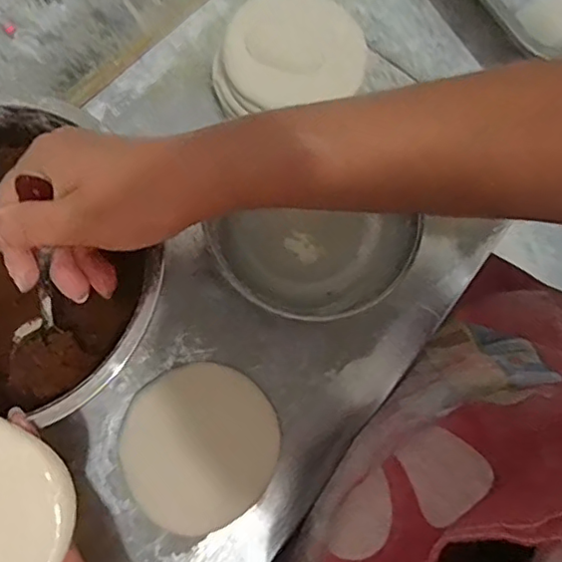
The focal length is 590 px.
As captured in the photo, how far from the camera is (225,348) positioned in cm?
42.8

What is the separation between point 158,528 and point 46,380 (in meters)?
0.134

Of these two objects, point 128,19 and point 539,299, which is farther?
point 539,299

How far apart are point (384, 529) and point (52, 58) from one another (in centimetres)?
37.8

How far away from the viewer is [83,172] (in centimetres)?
26.2

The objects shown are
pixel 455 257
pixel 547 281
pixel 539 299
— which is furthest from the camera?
pixel 547 281

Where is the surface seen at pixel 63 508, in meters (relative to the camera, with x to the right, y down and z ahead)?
(-0.105, 0.108, 0.287)

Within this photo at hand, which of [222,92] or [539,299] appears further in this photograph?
[539,299]

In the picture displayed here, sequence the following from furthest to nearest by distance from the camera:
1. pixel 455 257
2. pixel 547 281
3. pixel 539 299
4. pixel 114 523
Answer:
pixel 547 281
pixel 539 299
pixel 455 257
pixel 114 523

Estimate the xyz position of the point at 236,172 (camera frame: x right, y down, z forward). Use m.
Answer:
(-0.021, -0.050, 0.272)

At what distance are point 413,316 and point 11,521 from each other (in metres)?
0.298

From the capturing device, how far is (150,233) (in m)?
0.275

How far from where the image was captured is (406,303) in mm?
454

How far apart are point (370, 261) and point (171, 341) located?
0.149 m

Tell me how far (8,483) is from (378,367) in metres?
0.258

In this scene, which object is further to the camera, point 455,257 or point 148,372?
point 455,257

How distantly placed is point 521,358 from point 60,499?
32.9 cm

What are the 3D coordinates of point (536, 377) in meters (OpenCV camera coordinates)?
(0.172, 0.063, 0.428)

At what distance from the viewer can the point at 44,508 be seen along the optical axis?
285 millimetres

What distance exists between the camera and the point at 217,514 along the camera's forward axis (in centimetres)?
41.2

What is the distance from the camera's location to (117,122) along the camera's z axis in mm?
452

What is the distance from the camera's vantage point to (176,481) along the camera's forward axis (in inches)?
16.03

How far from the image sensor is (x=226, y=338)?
429 millimetres
